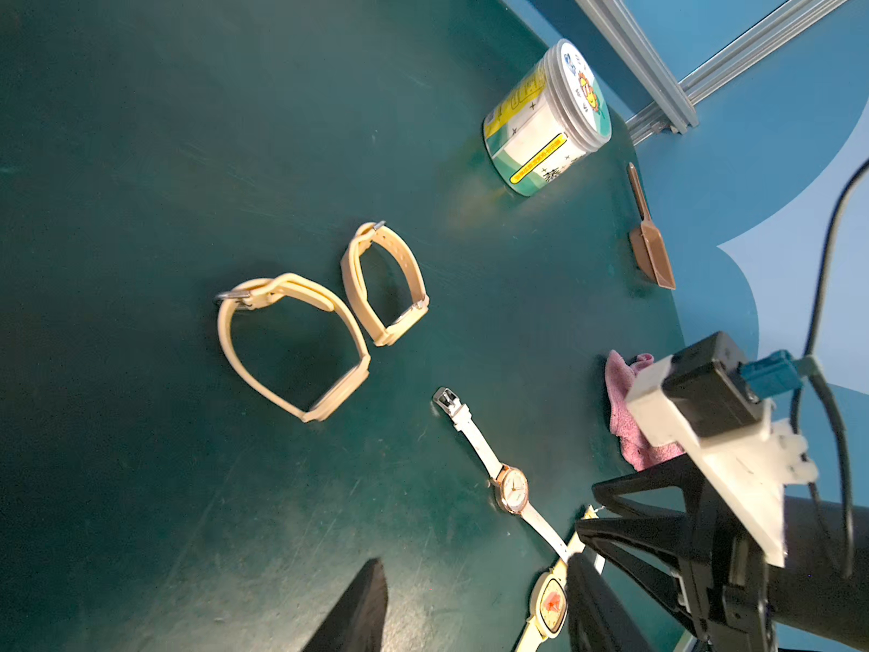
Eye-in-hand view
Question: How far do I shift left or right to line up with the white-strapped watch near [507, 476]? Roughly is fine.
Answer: Taken left-right from the claw, the white-strapped watch near [507, 476] is located 2 cm right.

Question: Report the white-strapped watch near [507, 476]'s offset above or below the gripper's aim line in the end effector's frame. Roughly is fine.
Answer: The gripper's vertical error to the white-strapped watch near [507, 476], expressed in its own frame, is 10 cm down.

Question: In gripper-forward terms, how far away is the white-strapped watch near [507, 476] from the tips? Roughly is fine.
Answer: In the pointing direction, the distance still to close between the jaws and the white-strapped watch near [507, 476] is 13 cm.

